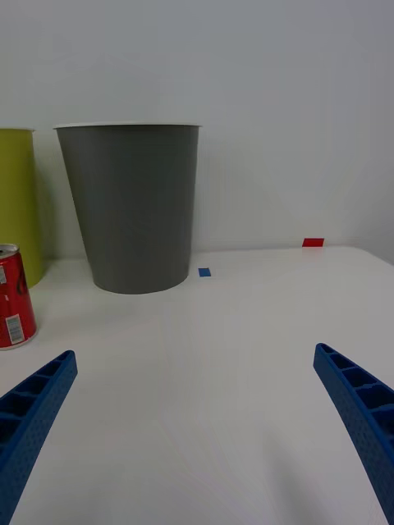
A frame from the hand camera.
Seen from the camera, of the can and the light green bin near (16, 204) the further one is the light green bin.
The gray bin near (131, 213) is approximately 170 millimetres in width.
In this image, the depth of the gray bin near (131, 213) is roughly 416 millimetres.
